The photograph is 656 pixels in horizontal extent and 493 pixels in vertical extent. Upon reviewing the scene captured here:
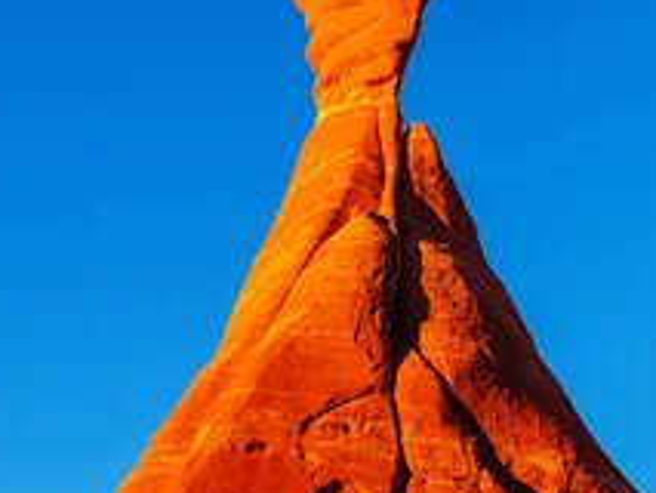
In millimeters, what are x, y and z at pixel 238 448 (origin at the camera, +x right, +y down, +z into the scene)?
(-803, 1834, 19650)

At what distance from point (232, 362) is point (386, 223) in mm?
2479

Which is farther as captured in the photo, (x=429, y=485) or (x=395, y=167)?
(x=395, y=167)

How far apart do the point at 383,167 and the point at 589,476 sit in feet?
14.4

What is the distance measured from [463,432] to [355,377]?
119 cm

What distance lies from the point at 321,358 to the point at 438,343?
1584 mm

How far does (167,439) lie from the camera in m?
21.1

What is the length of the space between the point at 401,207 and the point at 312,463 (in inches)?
188

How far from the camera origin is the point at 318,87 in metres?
25.1

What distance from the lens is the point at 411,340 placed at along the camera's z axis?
21.8 meters

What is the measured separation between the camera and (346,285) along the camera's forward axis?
21468mm

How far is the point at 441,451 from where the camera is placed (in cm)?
2040

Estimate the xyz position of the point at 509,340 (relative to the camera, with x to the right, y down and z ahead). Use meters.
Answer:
(1.96, 1.02, 22.95)

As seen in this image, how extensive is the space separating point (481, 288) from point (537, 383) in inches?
57.1

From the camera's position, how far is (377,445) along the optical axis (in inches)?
798

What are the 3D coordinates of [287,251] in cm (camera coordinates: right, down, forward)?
(-43, 5, 2310)

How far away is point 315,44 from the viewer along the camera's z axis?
25.3 metres

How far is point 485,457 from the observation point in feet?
68.3

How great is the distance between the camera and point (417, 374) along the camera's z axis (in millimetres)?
21172

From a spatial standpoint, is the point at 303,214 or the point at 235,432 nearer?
the point at 235,432
